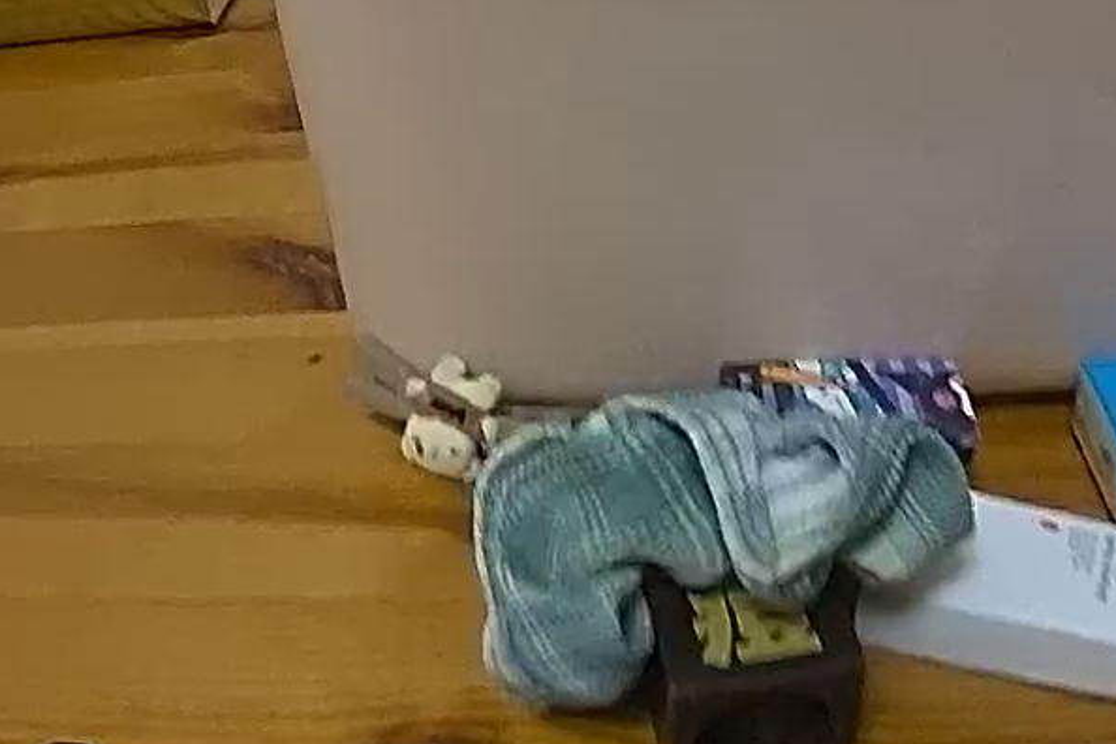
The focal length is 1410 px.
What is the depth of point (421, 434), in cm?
29.5
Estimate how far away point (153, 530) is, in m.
0.295
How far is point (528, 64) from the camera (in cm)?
24.1
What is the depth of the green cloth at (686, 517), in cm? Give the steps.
Actual size ≈ 7.4 cm
Endpoints: (487, 602), (916, 421)
Size in pixels = sqrt((916 - 487)^2 + (602 - 421)^2) = 466 px
Distance = focal length * actual size / size in pixels = 1410 * 7.4 / 466 = 22.4 cm
